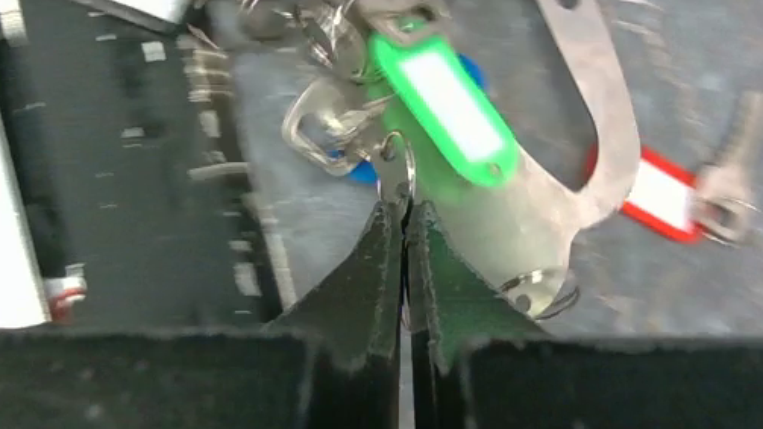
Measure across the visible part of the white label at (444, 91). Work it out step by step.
Physical size ≈ 3.0 cm
Opposite edges: (416, 54), (491, 155)
Apparent size = √((491 − 416)² + (155 − 54)²) = 126 px
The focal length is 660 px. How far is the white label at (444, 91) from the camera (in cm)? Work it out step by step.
Distance from the camera = focal length × physical size / apparent size = 660 × 3.0 / 126 = 15.7 cm
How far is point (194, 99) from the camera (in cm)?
16.7
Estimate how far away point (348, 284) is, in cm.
9.6
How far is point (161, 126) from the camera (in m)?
0.164
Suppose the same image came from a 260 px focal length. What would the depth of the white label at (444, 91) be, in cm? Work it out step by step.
Distance from the camera = focal length × physical size / apparent size = 260 × 3.0 / 126 = 6.2 cm
